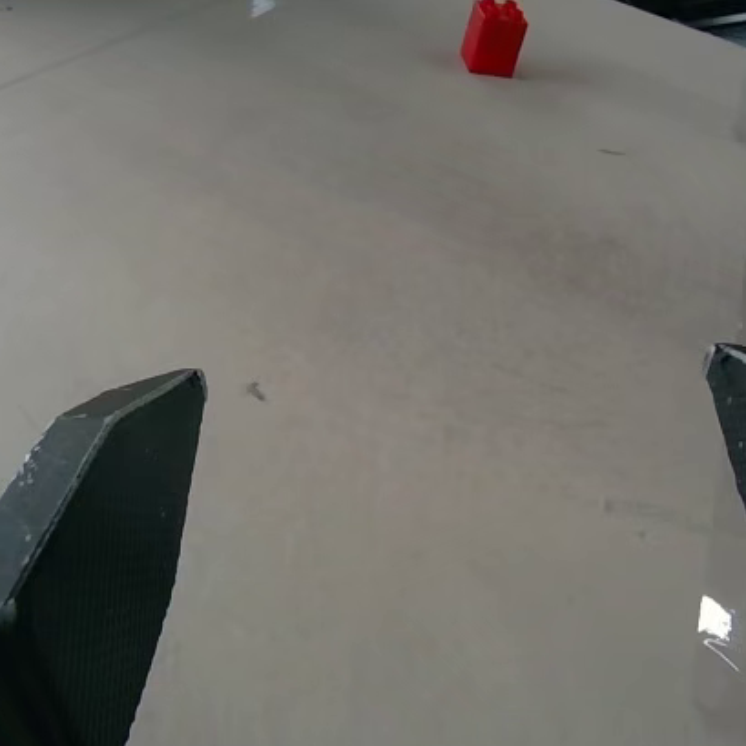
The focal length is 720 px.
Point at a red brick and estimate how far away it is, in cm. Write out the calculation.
Position in the image: (497, 35)
Edge pixels: (483, 73), (504, 1)
Size in the image = sqrt((504 - 483)^2 + (73 - 1)^2) = 75 px
True size ≈ 4.5 cm
Depth = focal length * true size / size in the image = 720 * 4.5 / 75 = 43.2 cm
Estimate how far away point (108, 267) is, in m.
0.262
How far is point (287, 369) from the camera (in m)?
0.241
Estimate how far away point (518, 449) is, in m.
0.236
